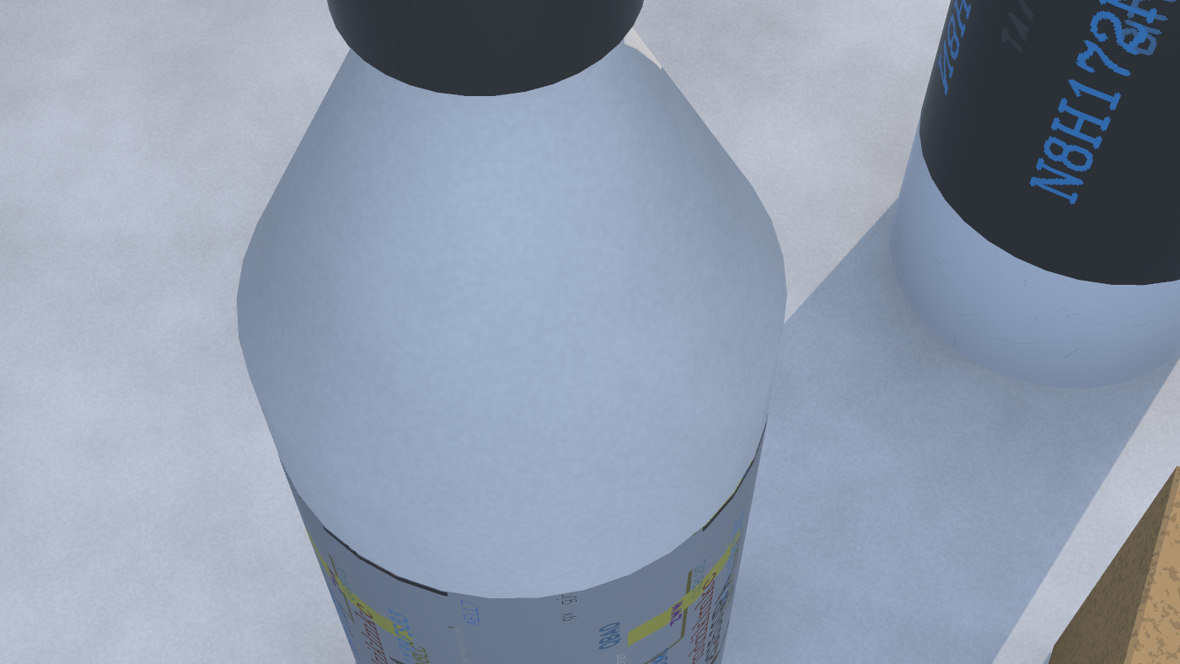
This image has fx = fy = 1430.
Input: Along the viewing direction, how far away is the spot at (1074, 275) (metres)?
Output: 0.294 meters
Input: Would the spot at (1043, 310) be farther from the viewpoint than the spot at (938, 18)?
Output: No
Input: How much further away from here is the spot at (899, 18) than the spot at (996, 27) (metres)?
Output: 0.128 meters
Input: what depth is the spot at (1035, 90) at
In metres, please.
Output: 0.265 meters
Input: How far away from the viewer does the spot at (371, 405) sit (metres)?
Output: 0.152 meters
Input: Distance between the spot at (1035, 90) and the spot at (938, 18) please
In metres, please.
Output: 0.137 meters
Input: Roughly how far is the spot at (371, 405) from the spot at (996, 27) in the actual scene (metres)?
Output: 0.164 meters
